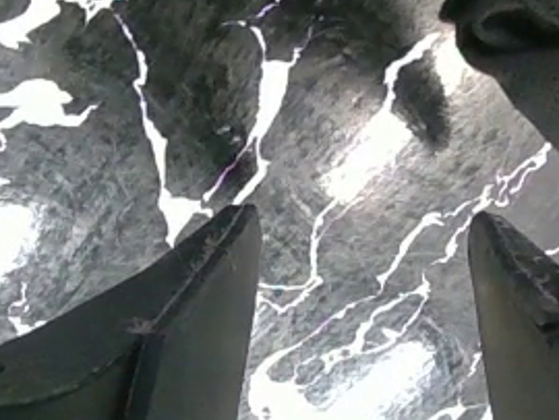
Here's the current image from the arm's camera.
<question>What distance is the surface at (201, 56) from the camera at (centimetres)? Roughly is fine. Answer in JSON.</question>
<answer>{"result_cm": 14}</answer>
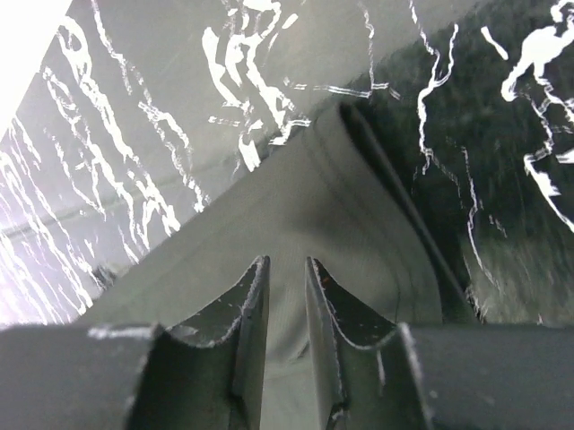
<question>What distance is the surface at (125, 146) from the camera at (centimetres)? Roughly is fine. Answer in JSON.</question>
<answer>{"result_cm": 23}</answer>
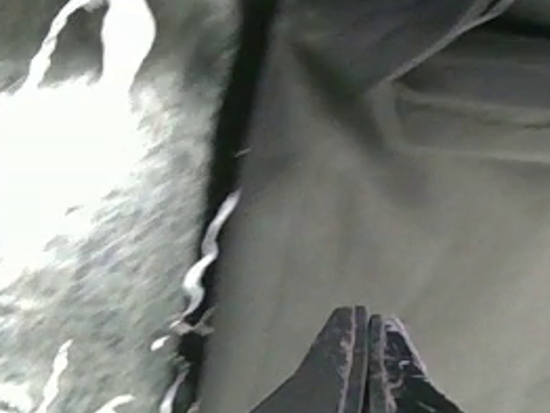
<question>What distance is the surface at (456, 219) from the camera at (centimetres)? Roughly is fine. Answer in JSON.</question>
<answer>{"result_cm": 21}</answer>
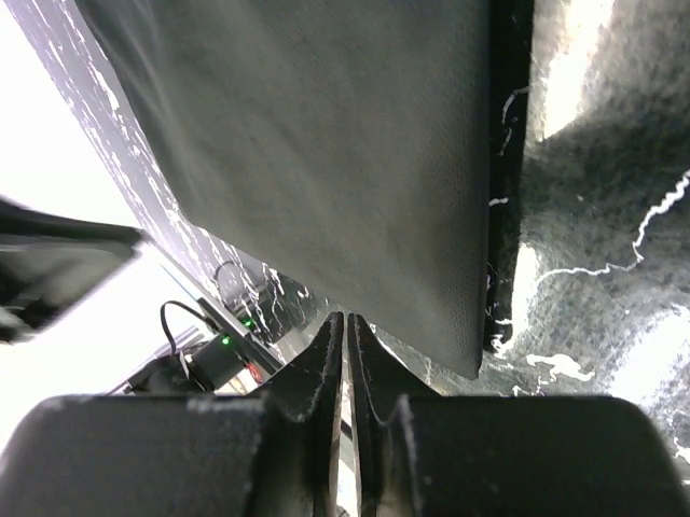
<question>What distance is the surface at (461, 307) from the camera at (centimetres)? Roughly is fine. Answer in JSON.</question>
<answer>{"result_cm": 16}</answer>
